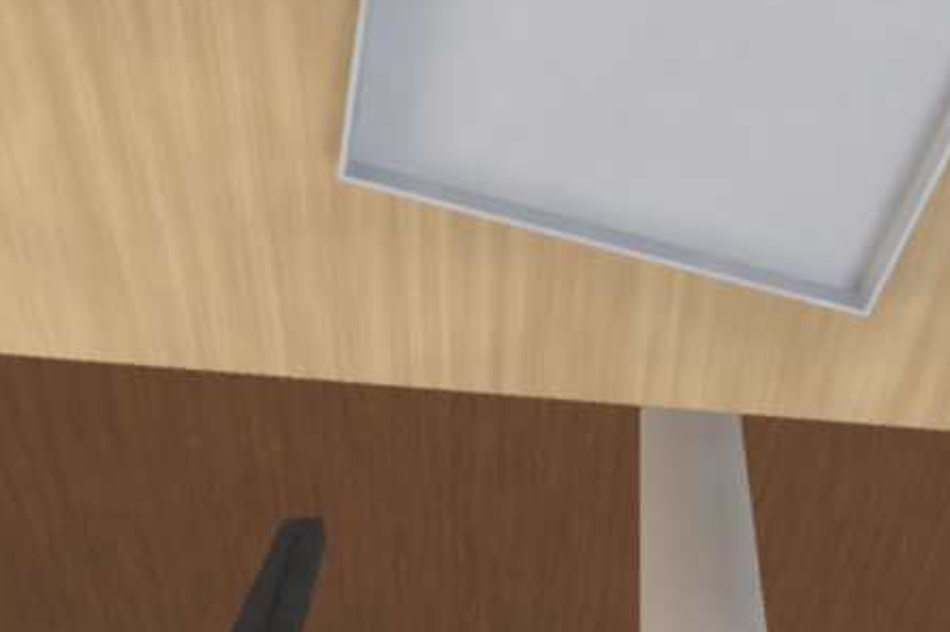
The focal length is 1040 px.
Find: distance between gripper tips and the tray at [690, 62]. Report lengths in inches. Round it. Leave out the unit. 9
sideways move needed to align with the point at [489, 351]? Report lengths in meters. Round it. left: 0.04
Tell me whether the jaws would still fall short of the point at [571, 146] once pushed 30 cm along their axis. no
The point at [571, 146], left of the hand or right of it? left
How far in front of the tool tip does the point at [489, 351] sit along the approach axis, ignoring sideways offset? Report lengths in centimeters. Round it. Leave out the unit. 24
